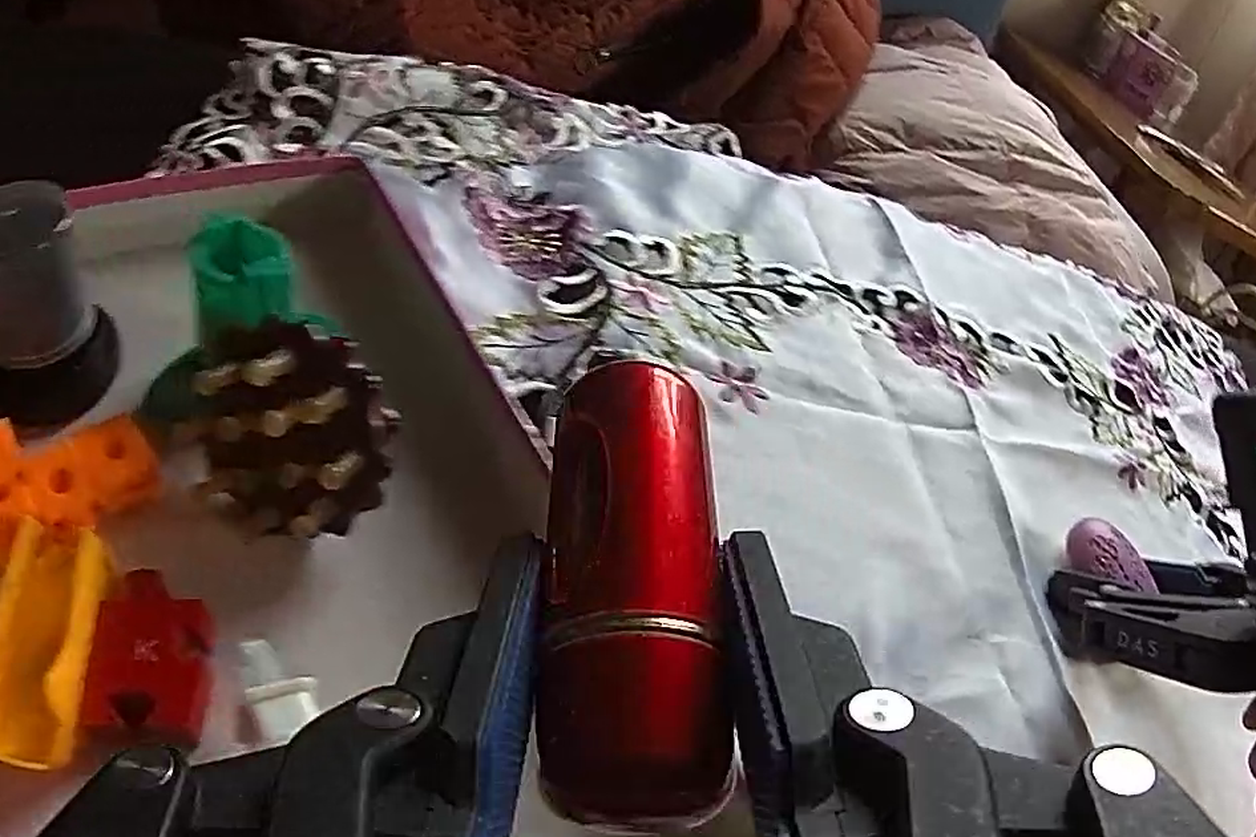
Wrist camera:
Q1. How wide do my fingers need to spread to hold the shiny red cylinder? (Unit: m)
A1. 0.023 meters

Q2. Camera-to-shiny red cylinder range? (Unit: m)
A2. 0.096 meters

